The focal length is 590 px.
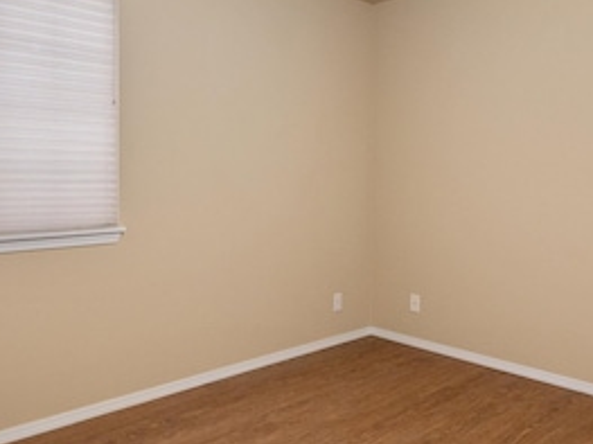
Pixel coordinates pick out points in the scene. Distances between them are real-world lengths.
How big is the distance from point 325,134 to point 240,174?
32.9 inches

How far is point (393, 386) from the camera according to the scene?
3.63 metres

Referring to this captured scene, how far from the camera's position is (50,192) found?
113 inches

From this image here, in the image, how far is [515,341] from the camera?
3.86m

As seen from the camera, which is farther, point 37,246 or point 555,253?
point 555,253

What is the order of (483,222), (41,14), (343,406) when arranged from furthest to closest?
1. (483,222)
2. (343,406)
3. (41,14)

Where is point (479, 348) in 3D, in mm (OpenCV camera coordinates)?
(1214, 816, 4053)

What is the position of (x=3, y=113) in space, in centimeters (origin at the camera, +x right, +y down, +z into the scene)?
(-135, -51, 267)

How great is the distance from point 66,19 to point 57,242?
1104 millimetres

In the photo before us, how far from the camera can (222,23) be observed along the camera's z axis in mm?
3531

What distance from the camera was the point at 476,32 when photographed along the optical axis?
3.88 meters

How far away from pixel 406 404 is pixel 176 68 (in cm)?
228

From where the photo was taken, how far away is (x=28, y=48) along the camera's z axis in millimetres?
2721

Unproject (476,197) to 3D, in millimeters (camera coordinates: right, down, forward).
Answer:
(1206, -187, 3981)

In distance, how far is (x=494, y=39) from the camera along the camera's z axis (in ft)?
12.4

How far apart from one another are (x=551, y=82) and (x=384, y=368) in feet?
6.83

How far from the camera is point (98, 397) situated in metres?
3.15

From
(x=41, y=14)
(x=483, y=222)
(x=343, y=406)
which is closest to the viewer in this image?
(x=41, y=14)

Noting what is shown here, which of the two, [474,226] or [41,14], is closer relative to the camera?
[41,14]

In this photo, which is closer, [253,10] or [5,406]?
[5,406]

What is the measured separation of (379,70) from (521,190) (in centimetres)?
146

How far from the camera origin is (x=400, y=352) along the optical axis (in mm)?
4281

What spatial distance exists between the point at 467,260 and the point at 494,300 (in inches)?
12.3
